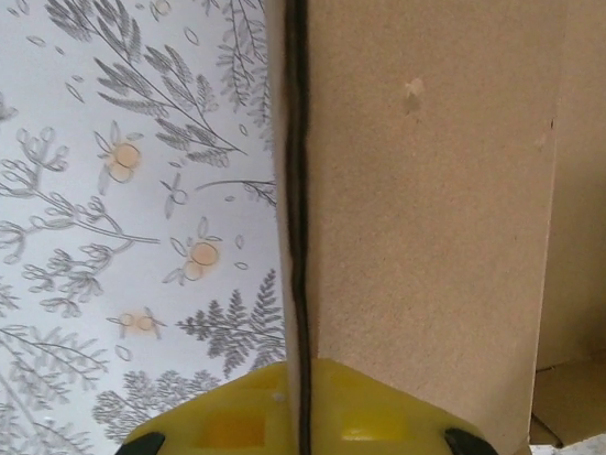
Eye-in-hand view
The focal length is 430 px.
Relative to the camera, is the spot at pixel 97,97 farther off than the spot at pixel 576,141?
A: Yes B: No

B

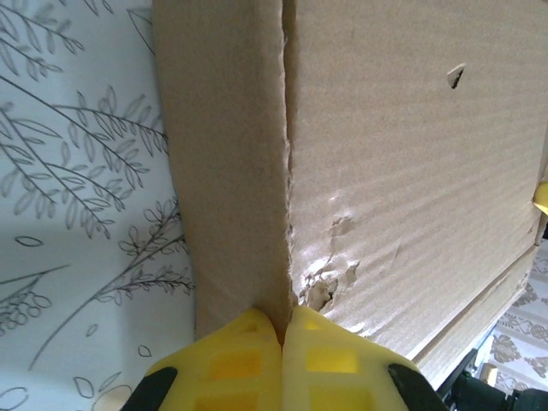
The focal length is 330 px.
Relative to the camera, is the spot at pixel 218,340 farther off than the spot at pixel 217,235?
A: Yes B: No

B

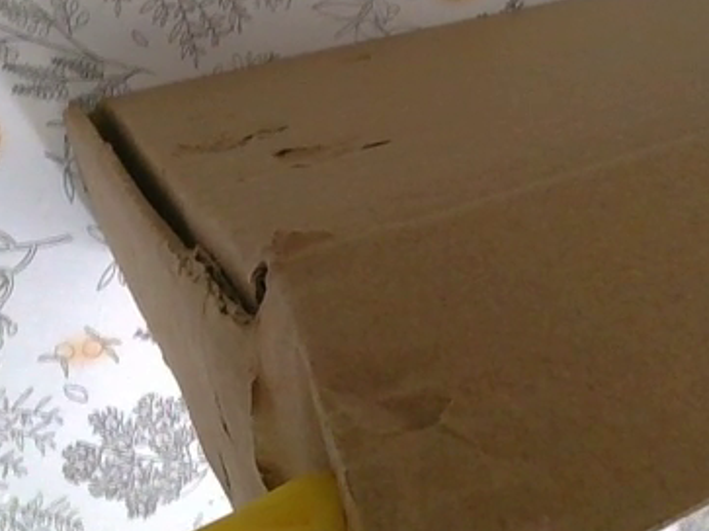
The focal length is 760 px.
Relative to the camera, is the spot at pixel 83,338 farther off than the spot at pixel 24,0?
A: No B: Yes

B

